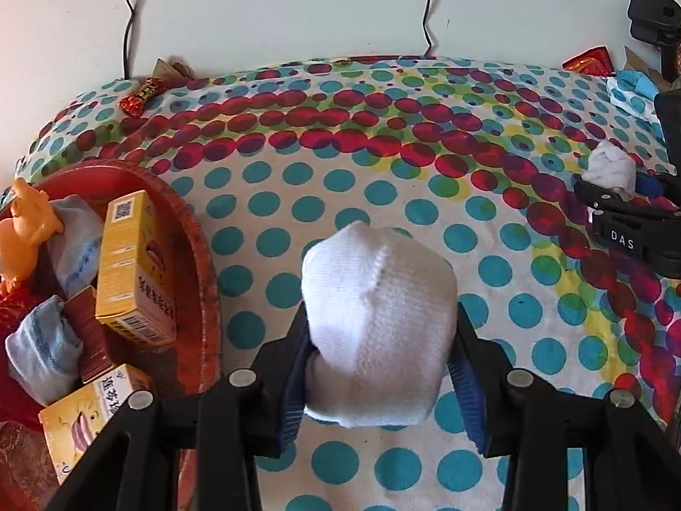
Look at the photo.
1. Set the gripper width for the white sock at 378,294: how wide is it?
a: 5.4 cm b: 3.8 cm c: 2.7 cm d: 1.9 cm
b
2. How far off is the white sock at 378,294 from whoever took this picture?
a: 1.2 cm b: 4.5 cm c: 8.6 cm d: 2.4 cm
c
